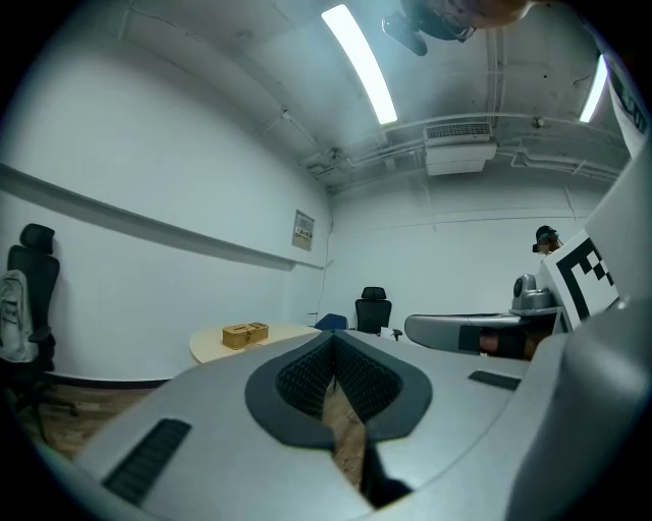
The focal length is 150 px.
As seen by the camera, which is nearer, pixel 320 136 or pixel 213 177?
pixel 213 177

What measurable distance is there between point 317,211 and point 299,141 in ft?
3.631

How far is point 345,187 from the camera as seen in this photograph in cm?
268.2

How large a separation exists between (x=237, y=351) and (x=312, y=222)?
203.4 centimetres

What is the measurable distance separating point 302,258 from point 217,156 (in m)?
1.603

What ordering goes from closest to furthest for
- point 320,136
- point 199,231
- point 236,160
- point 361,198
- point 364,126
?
1. point 199,231
2. point 236,160
3. point 364,126
4. point 320,136
5. point 361,198

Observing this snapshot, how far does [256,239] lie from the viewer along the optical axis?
1.556m

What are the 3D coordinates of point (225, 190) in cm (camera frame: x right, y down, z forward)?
(-97.1, -64.0, 124.8)

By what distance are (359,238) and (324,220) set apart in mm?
704

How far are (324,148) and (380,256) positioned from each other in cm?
179.6

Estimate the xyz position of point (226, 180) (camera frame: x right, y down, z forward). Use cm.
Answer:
(-97.6, -74.9, 124.7)

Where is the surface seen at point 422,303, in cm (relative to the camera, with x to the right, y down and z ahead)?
(127.5, 62.3, 182.2)

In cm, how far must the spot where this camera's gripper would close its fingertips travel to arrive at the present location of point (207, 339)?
103.2

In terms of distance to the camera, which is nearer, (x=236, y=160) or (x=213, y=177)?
(x=213, y=177)

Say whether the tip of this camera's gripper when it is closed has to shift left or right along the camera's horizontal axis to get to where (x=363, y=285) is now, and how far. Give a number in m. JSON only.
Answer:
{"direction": "right", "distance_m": 0.541}

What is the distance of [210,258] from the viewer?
125.6cm

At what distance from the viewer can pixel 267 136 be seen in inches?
63.38

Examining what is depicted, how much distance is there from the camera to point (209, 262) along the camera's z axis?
1.248 m

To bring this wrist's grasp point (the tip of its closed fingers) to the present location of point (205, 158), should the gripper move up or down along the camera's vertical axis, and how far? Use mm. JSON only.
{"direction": "up", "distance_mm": 962}

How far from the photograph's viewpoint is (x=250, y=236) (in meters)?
1.489

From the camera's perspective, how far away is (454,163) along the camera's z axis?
152.0 cm

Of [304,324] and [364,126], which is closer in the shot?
[364,126]

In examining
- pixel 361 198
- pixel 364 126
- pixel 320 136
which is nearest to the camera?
pixel 364 126

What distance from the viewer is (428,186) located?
79.40 inches

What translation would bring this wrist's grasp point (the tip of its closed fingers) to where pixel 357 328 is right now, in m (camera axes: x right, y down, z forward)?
(0.437, 1.001, 2.031)

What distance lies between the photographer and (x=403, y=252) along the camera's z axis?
2.076 meters

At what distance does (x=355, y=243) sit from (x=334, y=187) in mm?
1158
